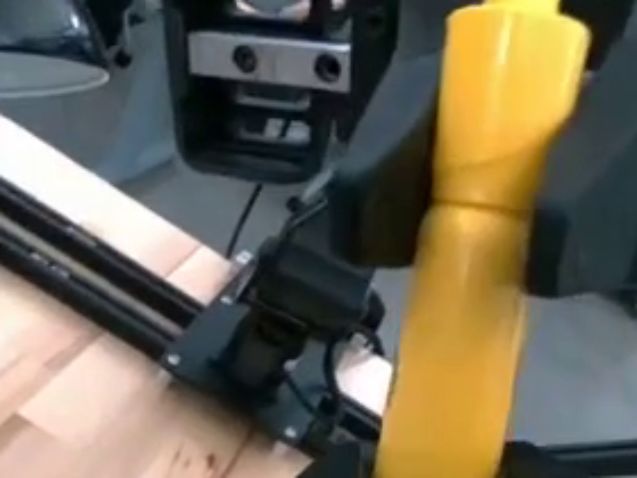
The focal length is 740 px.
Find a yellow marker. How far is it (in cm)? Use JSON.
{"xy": [513, 42], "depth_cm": 8.5}
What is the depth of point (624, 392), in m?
3.184
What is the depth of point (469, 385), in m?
0.094
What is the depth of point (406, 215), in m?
0.091
